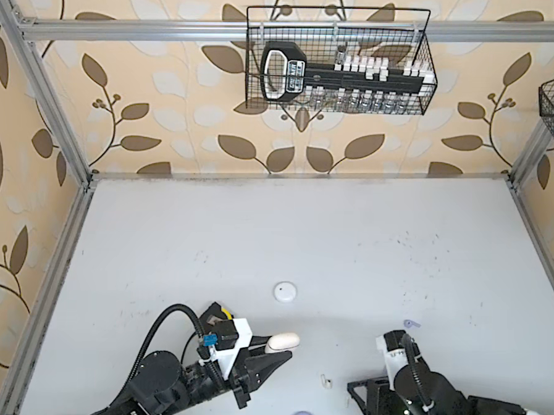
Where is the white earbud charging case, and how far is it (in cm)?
(285, 291), 98.4 cm
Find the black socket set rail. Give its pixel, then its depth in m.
(286, 76), 0.857 m
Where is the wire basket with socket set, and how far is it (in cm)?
(299, 60), 82.6 cm
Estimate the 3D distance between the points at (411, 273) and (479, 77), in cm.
46.9
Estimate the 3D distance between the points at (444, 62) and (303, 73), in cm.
36.6
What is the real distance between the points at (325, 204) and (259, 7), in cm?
53.4
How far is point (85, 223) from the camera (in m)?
1.136
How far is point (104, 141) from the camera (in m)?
1.184
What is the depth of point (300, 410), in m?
0.840
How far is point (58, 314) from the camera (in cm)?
99.0
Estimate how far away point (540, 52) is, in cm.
98.6
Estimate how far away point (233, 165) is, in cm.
123.9
